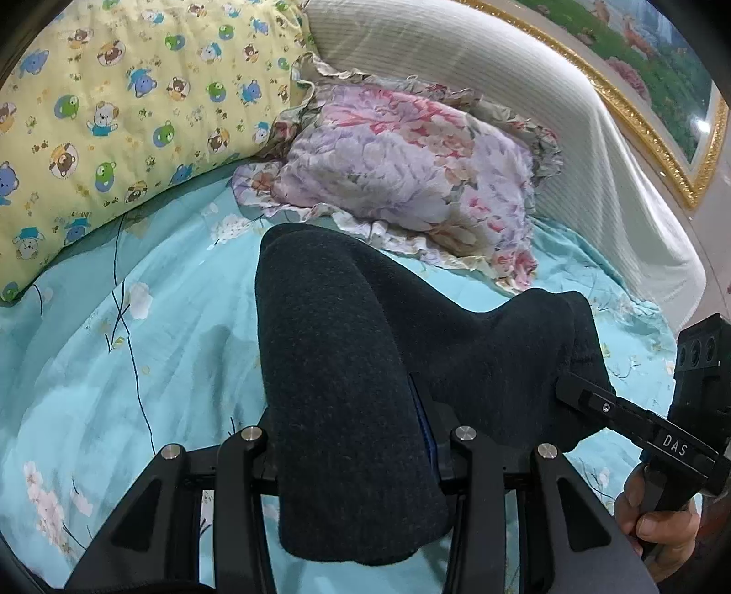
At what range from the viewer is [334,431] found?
6.8 centimetres

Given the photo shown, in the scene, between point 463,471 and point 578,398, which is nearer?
point 463,471

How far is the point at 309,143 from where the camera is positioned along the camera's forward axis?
332 mm

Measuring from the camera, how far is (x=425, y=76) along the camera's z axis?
1.030 ft

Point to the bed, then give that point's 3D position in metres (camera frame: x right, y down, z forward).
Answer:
(137, 365), at (-0.174, 0.047, 0.164)

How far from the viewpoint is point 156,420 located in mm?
150

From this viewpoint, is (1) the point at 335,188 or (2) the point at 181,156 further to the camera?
(1) the point at 335,188

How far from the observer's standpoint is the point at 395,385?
0.081 m

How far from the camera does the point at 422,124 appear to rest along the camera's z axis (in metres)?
0.322

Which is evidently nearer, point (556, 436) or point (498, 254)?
point (556, 436)

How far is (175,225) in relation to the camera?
0.838ft

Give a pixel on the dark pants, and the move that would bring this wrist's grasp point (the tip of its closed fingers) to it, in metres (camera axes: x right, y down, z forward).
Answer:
(366, 365), offset (0.002, -0.017, -0.048)

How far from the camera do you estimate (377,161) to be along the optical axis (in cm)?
32.7

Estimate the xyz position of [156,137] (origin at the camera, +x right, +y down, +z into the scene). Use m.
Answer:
(-0.202, -0.166, 0.184)

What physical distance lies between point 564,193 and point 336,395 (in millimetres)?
552

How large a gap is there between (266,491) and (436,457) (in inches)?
1.93

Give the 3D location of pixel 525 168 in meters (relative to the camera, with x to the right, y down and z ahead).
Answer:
(0.262, -0.217, 0.353)

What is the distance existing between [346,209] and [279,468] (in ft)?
1.099

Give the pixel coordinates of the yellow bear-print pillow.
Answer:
(114,113)

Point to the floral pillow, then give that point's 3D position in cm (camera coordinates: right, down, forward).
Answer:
[411, 169], at (6.6, -17.5, 33.0)

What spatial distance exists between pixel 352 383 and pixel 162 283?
235 millimetres
